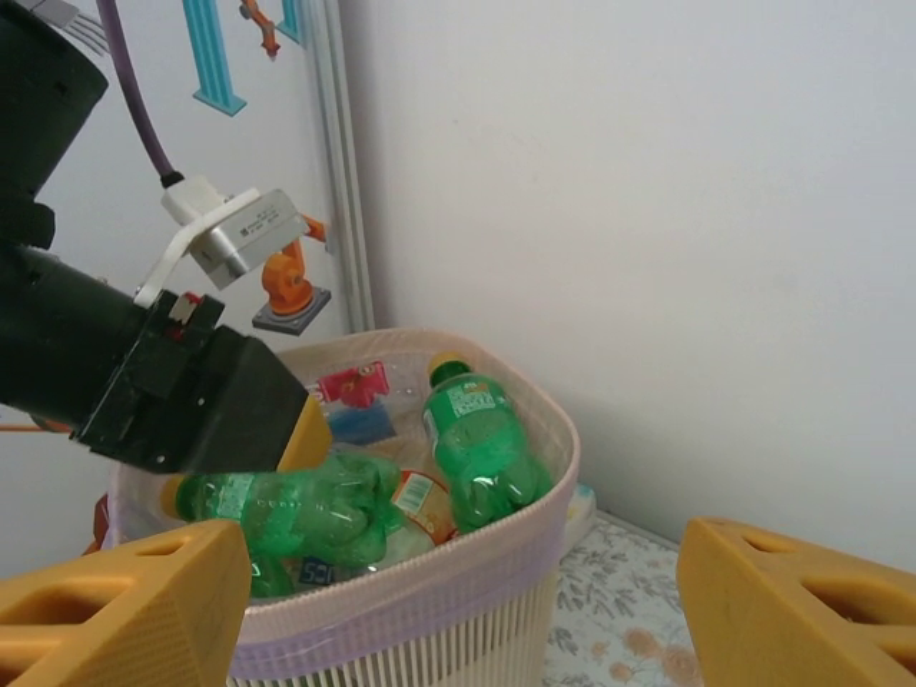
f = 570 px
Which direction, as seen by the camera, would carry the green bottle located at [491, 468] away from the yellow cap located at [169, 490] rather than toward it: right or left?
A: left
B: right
B
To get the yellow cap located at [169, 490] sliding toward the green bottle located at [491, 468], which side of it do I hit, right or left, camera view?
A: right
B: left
B
